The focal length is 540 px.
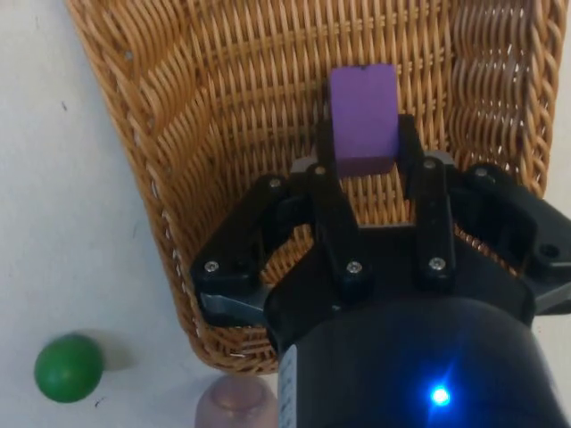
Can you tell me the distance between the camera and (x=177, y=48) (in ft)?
0.83

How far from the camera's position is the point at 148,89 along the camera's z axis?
0.771ft

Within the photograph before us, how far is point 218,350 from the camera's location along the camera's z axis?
32.0cm

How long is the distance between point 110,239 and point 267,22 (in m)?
0.17

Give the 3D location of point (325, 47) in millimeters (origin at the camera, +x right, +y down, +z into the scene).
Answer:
(19, -87, 270)

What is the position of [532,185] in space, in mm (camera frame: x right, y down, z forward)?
(117, -18, 262)

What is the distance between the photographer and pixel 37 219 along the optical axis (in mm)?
330

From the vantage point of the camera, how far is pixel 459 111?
0.948ft

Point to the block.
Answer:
(364, 119)

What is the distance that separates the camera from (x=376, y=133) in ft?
0.73

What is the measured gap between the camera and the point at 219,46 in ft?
0.86

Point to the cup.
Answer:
[237,403]

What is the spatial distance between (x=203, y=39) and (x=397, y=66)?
9.8cm

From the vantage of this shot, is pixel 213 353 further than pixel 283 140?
Yes

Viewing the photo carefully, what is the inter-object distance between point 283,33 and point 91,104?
11.0cm

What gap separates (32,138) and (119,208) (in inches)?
2.38

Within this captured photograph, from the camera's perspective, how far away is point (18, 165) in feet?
1.01

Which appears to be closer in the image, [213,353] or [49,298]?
[213,353]

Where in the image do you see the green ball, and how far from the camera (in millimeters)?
(67,367), 361 millimeters

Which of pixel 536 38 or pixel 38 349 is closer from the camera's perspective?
pixel 536 38
